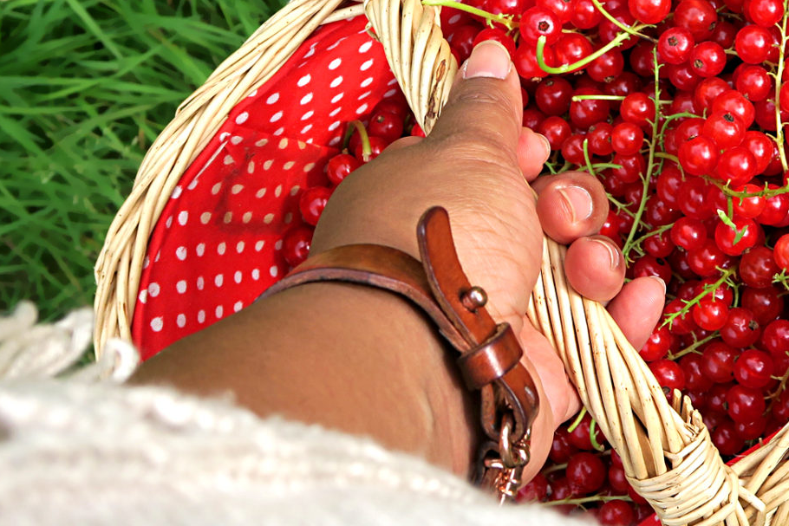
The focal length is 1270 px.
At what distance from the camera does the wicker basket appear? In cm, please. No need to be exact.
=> 43 cm
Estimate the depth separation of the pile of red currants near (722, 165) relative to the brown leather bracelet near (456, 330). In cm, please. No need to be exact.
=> 9 cm
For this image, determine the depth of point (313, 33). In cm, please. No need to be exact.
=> 46 cm
